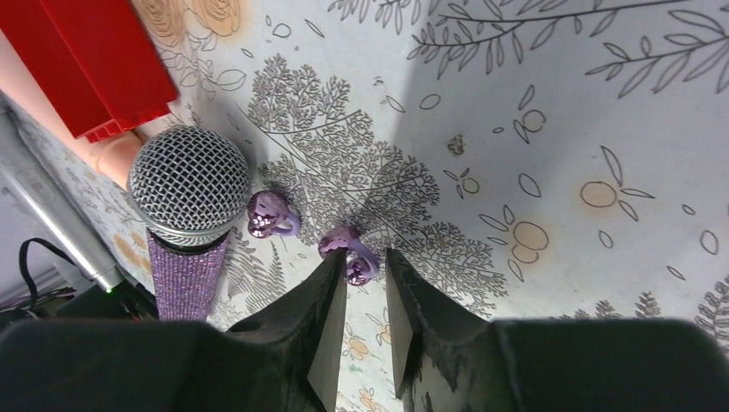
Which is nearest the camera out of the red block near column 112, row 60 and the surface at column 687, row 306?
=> The surface at column 687, row 306 is the nearer one.
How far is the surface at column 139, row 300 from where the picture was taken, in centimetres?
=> About 44 cm from the camera.
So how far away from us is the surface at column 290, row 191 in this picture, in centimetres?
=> Depth: 17 cm.
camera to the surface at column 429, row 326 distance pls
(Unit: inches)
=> I'd say 3 in.
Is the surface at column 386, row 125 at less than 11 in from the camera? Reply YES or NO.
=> YES.
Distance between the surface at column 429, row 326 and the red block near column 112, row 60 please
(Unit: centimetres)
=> approx 18 cm
